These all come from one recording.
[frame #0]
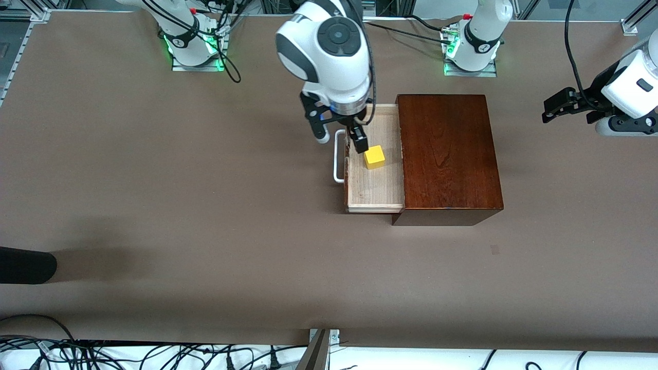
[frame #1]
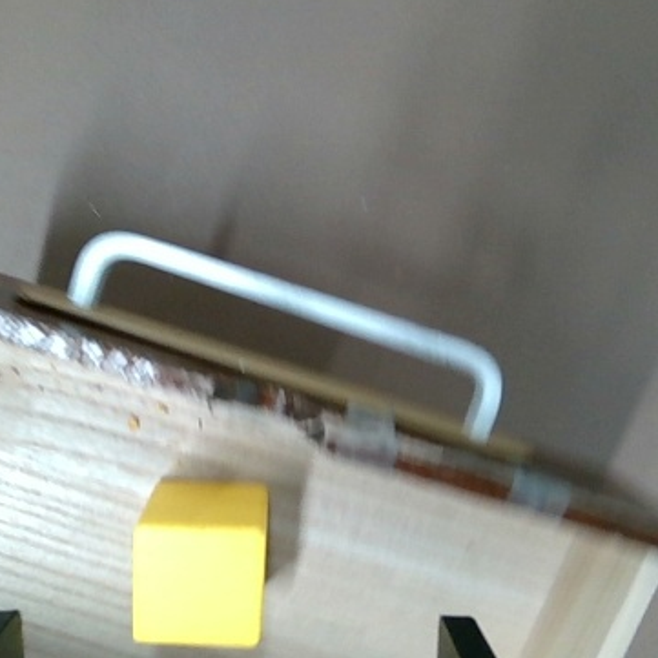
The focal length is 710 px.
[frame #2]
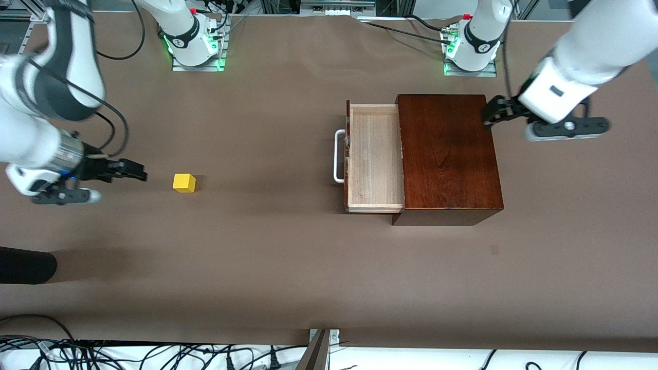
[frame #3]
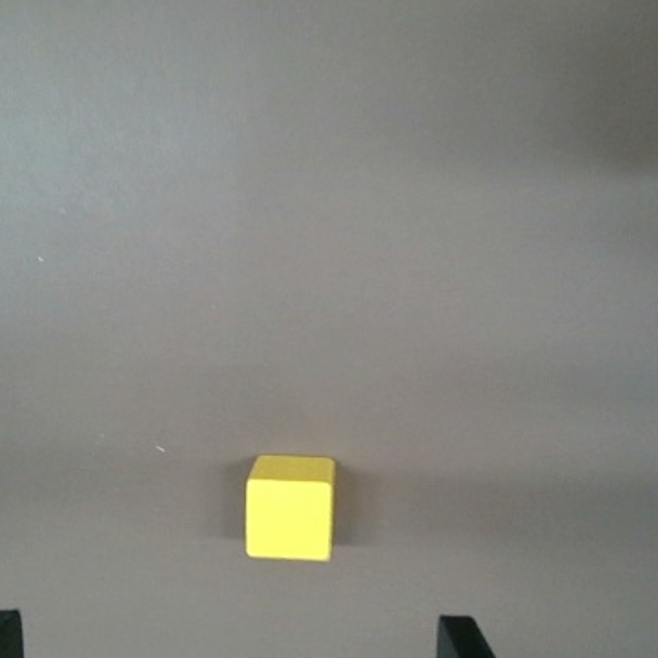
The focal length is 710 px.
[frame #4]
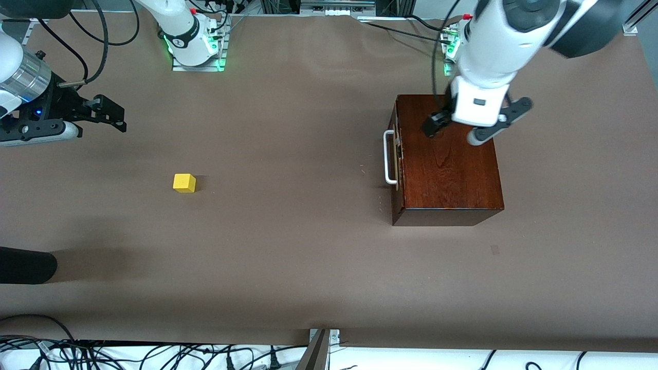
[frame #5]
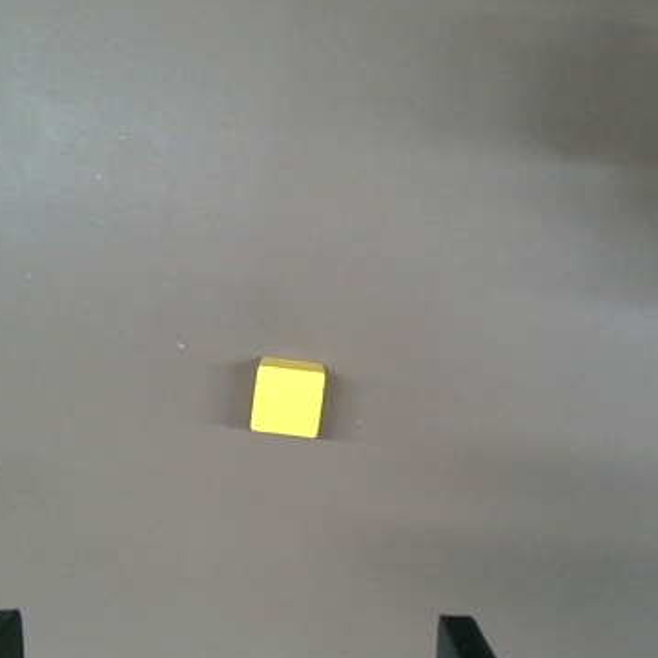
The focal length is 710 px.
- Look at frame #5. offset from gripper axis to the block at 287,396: right: 1.7 cm, up: 0.4 cm
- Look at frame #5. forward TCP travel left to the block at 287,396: 35.4 cm
